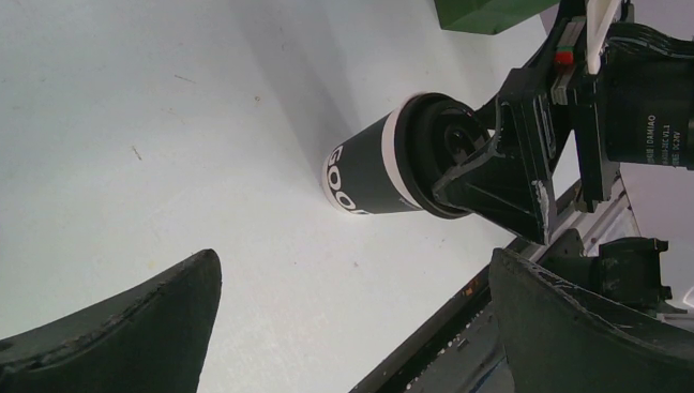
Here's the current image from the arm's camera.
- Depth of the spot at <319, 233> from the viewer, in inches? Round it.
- It's roughly 15 inches from the lens.
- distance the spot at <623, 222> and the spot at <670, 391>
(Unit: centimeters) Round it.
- Straight line: 80 centimeters.
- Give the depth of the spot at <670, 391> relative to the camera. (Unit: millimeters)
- Depth: 61 millimeters.
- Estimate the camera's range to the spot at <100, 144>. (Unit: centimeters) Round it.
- 30 centimeters from the camera.
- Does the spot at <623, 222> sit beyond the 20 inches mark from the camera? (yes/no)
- Yes.
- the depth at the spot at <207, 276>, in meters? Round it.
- The camera is 0.14 meters from the spot at <207, 276>.
